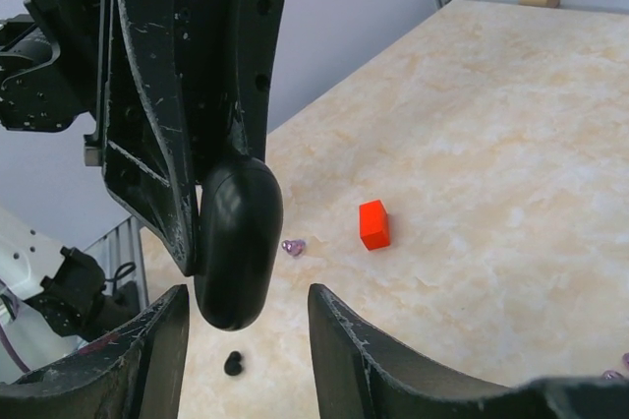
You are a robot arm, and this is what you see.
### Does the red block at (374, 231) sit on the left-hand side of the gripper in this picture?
no

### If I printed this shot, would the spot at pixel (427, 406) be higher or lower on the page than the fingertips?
lower

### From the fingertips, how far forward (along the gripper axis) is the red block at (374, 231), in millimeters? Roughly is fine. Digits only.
212

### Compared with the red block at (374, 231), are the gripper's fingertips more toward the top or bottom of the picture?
bottom

